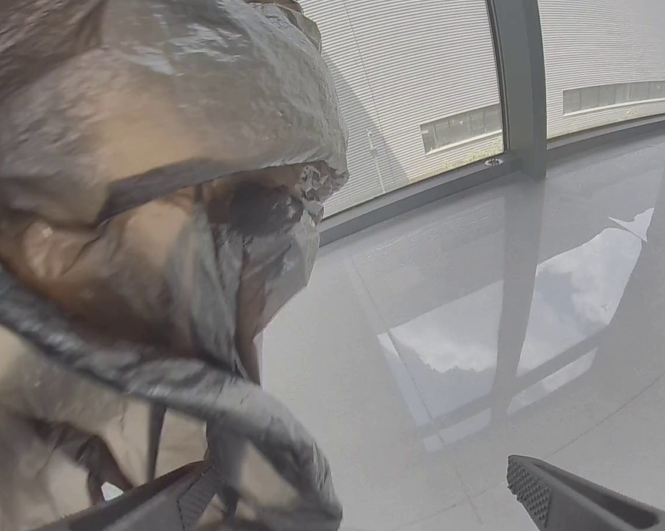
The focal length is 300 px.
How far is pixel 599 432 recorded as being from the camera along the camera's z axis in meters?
0.359

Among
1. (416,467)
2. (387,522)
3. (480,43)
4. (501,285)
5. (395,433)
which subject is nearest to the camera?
(387,522)

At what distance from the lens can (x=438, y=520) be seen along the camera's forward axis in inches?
14.35

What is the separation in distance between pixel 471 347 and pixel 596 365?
0.879 ft

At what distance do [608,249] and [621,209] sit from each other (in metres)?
0.251

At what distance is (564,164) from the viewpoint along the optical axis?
1.046 meters

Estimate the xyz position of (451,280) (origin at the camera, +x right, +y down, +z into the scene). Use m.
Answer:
(0.314, 0.035, 0.774)

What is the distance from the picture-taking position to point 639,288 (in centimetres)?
52.9

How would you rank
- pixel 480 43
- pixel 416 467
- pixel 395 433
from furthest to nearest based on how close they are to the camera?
pixel 480 43 > pixel 395 433 > pixel 416 467

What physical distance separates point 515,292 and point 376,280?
382mm

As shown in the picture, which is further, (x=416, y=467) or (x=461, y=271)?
(x=461, y=271)

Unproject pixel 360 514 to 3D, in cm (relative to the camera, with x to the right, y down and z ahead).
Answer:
(4.1, 42.2, 41.5)

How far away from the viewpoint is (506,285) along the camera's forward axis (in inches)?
27.34

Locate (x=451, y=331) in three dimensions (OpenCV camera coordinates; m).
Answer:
(0.270, 0.146, 0.650)

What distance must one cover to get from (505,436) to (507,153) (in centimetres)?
110.3

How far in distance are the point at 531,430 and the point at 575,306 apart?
1.065 feet

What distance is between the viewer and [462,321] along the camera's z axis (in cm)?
66.0

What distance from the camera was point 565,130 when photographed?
1.092 meters

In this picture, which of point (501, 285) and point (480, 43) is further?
point (480, 43)

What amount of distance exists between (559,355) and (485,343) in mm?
159

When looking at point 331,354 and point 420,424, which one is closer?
point 420,424

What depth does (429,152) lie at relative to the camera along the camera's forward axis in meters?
1.093

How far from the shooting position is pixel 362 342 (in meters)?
0.721
